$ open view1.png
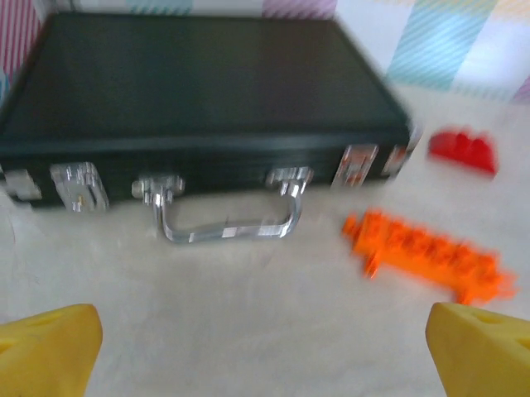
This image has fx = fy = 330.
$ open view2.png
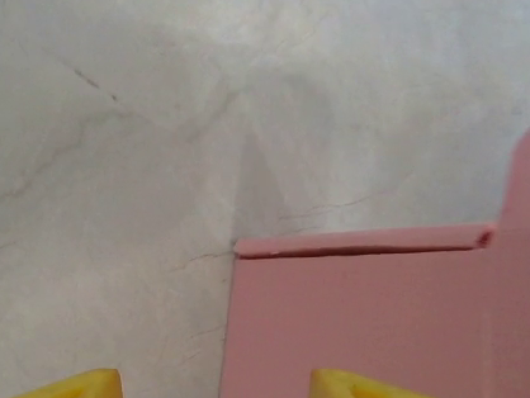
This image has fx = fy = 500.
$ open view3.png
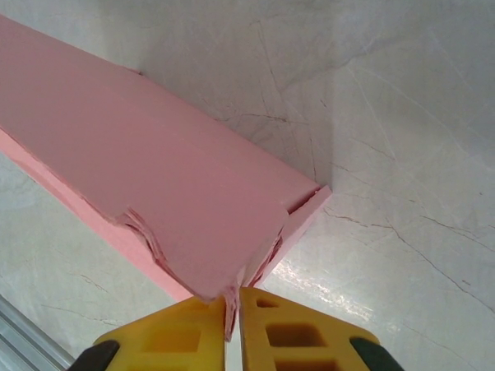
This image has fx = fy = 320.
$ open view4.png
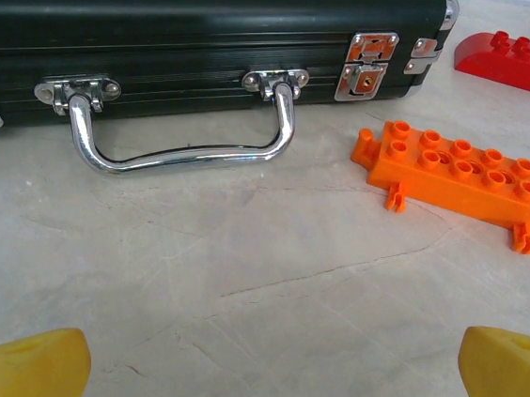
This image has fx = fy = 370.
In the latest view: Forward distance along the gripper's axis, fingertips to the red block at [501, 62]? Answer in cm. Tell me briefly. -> About 21.6 centimeters along the axis.
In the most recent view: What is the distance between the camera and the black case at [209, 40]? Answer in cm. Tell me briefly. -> Depth: 16.5 centimeters.
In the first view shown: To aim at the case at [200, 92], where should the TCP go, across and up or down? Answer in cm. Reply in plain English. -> Needs 4.4 centimeters to the left and 3.9 centimeters up to point at the case at [200, 92].
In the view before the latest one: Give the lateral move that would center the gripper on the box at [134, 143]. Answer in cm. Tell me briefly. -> 3.2 centimeters to the left.
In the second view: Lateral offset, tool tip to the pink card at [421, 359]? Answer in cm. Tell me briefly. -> Best guess: 4.9 centimeters to the right.
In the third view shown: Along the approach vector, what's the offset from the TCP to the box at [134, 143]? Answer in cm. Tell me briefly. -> 3.1 centimeters along the approach axis.
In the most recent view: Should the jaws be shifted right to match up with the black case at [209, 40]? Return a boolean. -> False
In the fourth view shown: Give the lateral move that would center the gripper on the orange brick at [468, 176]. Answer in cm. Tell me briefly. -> 9.6 centimeters to the right.
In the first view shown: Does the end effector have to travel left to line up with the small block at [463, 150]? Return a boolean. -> False
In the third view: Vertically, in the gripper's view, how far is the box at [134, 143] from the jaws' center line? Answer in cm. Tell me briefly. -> 3.8 centimeters up in the tool frame.
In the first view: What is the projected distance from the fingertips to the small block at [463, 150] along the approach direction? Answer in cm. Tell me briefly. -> Estimated 22.8 centimeters.
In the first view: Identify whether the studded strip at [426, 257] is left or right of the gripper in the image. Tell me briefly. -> Right!
